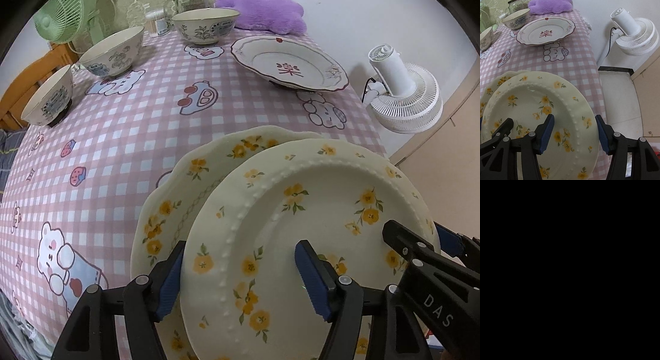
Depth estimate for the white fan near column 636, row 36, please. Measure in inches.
12.0 inches.
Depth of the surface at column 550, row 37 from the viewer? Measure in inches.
9.1 inches.
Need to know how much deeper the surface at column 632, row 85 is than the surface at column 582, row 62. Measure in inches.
31.6 inches.
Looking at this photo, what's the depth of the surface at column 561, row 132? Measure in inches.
4.3 inches.
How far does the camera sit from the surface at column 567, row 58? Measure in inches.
8.1 inches.
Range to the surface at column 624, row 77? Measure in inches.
41.3 inches.
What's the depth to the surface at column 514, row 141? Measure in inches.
2.5 inches.
